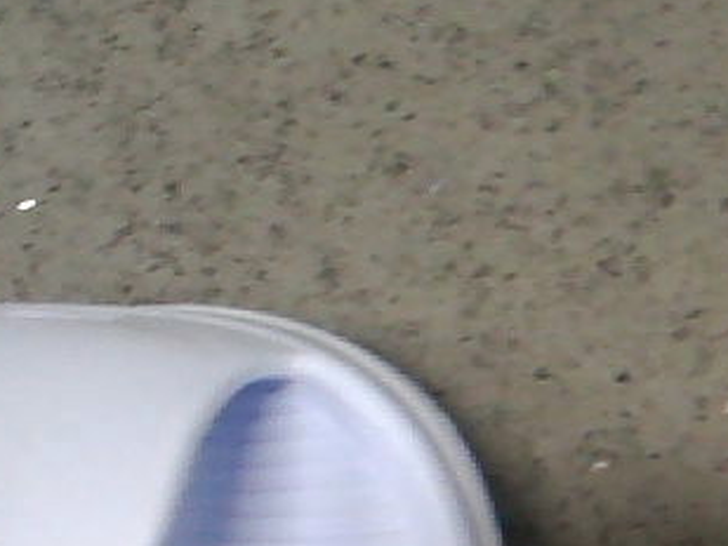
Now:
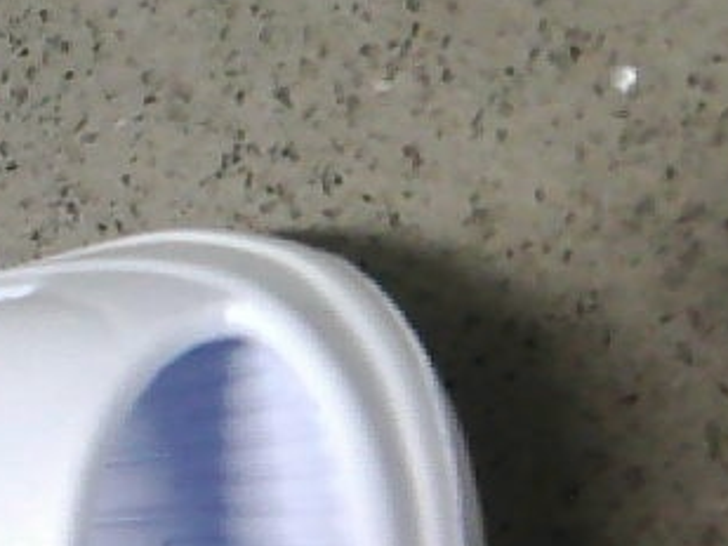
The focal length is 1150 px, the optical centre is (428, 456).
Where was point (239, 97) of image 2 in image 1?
[134, 189]
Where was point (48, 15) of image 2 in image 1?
out of view
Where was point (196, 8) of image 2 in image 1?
[101, 125]
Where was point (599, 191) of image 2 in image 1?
[422, 258]
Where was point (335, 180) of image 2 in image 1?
[215, 248]
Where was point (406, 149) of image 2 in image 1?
[274, 228]
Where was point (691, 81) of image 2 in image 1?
[486, 189]
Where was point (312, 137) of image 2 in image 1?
[196, 218]
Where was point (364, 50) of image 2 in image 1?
[241, 160]
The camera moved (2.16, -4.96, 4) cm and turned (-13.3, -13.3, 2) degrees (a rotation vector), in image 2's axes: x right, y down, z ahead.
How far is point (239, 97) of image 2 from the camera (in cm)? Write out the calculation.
Same point in image 1: (134, 189)
Lens distortion: small
With the camera's turn undone = (134, 189) rotated by (13.3, 13.3, -2) degrees = (381, -94)
Parallax in y = -94 - 97 = -191 px
Pixels from centre = -94 - 456 = -550 px
Depth = (focal length * move down - pixels from centre * move ahead) / parallax = (1150 * (-4.96) - (-550) * 4) / (-191) = (-5704 - (-2200)) / (-191) = -3504 / (-191) = 18.3 cm
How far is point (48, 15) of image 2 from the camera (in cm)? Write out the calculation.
Same point in image 1: out of view, so can't triangulate
Depth ~ 20.7 cm
